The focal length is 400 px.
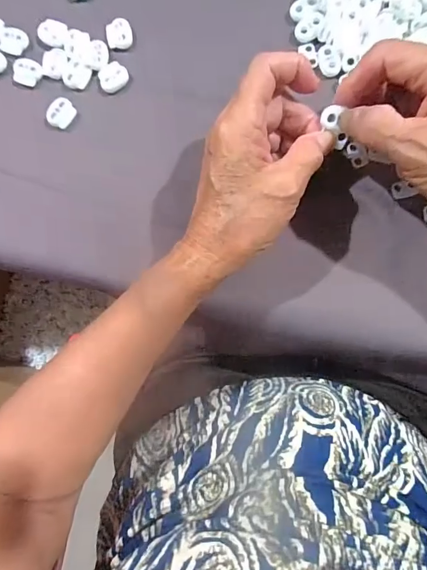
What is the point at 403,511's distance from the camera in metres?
0.244

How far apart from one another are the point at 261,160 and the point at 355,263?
0.104 metres

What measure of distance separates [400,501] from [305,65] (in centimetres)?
27.8

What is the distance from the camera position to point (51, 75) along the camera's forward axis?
1.079 feet

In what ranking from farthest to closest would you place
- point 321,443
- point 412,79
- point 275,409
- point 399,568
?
point 275,409, point 321,443, point 412,79, point 399,568

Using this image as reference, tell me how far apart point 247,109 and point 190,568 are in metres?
0.243

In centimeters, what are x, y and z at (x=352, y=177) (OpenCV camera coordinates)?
(10.1, -7.7, 29.4)

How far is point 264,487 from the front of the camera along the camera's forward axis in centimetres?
24.9

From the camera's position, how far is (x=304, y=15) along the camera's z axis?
30.9 centimetres

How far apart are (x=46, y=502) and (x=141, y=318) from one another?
14.8cm

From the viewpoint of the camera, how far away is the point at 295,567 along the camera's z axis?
18.8 cm

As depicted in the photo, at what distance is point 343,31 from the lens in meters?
0.300

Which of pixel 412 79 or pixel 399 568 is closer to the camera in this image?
pixel 399 568

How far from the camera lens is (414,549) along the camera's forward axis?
214mm

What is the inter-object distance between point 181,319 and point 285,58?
0.166 metres

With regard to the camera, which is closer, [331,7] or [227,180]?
[227,180]

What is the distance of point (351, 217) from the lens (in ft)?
0.959

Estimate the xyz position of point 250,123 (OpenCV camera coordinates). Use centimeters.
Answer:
(2.1, -9.0, 23.5)

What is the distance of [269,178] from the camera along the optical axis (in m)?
0.238

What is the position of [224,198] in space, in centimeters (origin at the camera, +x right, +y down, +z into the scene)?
(0.7, -4.9, 23.9)

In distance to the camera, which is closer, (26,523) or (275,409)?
(26,523)

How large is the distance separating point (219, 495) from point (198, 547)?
0.072 meters

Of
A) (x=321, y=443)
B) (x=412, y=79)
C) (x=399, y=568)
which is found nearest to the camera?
(x=399, y=568)
